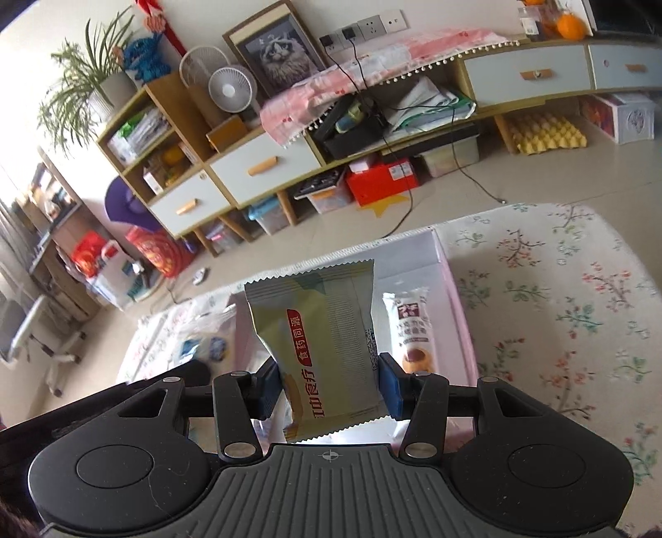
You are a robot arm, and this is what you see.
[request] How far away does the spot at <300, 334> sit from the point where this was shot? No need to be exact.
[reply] 0.12 m
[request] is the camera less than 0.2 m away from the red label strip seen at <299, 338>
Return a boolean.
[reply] True
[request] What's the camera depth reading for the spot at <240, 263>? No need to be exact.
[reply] 1.21 m
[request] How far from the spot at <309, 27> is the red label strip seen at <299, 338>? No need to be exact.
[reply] 1.17 m
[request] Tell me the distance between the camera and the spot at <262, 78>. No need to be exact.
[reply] 0.96 m
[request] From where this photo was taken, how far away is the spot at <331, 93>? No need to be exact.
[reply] 0.79 m
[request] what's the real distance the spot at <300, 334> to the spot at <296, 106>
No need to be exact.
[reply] 0.92 m
